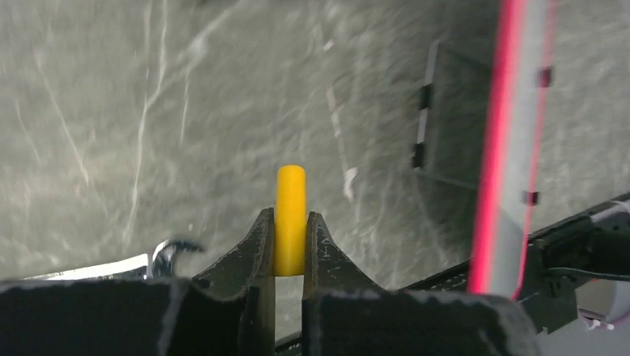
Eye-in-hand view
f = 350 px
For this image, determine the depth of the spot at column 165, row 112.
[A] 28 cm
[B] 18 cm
A
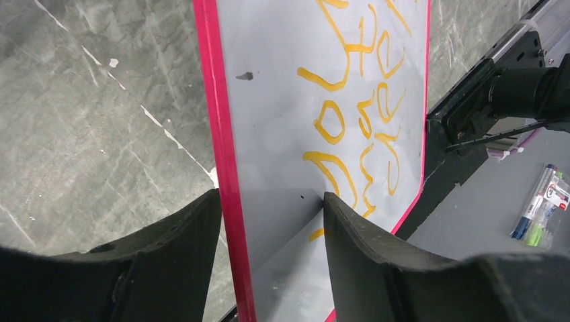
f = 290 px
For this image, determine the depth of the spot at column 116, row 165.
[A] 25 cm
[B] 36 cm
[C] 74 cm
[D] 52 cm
A
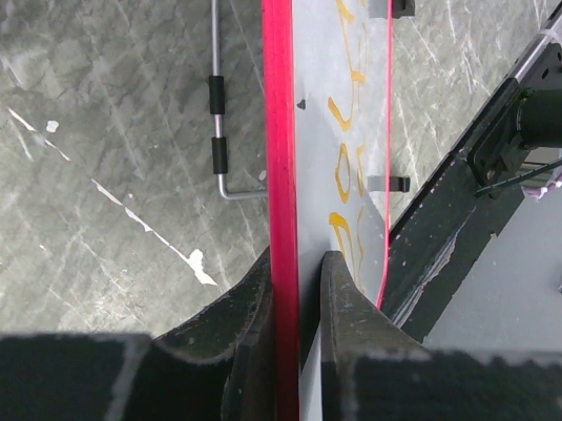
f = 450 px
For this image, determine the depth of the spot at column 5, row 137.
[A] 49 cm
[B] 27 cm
B
